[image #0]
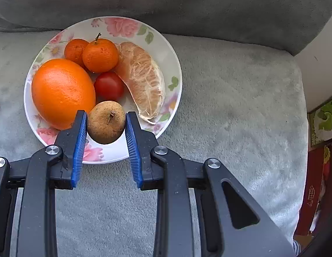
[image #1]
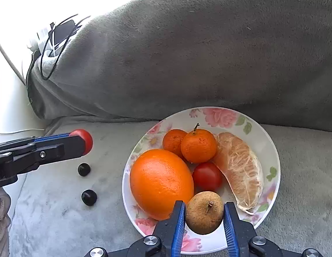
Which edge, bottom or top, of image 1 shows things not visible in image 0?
top
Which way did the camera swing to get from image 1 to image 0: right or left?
right
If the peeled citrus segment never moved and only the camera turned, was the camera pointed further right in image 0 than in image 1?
yes
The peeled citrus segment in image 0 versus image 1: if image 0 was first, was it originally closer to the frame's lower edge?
no
